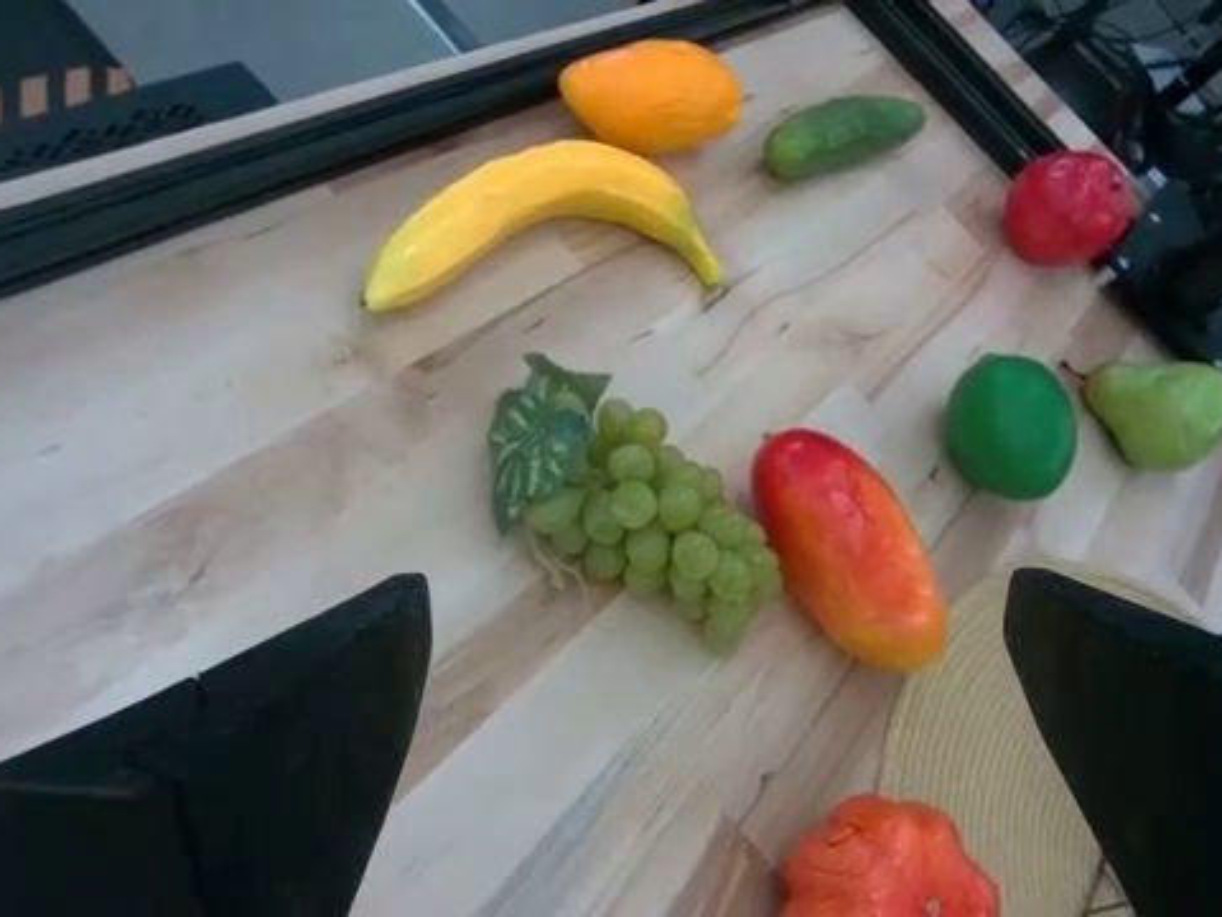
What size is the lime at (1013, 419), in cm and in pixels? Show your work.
True size: about 7.8 cm
Edges: (995, 493), (1029, 357)
Size in pixels = sqrt((1029 - 995)^2 + (493 - 357)^2) = 140 px
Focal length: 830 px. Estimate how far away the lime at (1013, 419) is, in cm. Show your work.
Distance from the camera = focal length * true size / size in pixels = 830 * 7.8 / 140 = 46.2 cm
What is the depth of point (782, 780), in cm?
34.4
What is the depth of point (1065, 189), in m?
0.576
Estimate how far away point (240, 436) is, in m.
0.308
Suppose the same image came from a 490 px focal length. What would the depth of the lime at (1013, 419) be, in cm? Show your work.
Distance from the camera = focal length * true size / size in pixels = 490 * 7.8 / 140 = 27.3 cm
